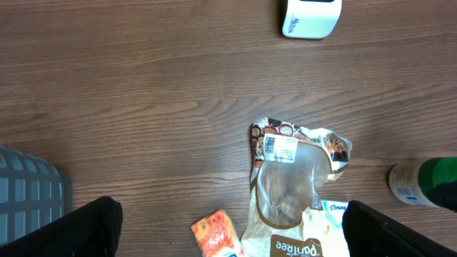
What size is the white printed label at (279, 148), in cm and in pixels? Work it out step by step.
Real size ~ 4.6 cm
Edges: (263, 146), (296, 151)
Apparent size = sqrt((296 - 263)**2 + (151 - 146)**2) = 33 px
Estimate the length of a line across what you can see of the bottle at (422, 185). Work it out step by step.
Real size ~ 6.0 cm
Edges: (422, 160), (422, 205)
Apparent size = 205 - 160 = 45 px
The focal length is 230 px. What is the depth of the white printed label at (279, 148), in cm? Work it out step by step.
Depth = focal length * real size / apparent size = 230 * 4.6 / 33 = 32.1 cm
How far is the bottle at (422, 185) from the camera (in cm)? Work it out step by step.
Depth = focal length * real size / apparent size = 230 * 6.0 / 45 = 30.7 cm
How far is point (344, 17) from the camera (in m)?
0.447
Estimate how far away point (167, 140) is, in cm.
37.9
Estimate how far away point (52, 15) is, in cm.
43.2
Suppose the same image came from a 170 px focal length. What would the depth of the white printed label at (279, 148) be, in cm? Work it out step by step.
Depth = focal length * real size / apparent size = 170 * 4.6 / 33 = 23.7 cm
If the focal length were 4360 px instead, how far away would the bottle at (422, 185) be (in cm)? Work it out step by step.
Depth = focal length * real size / apparent size = 4360 * 6.0 / 45 = 581.3 cm
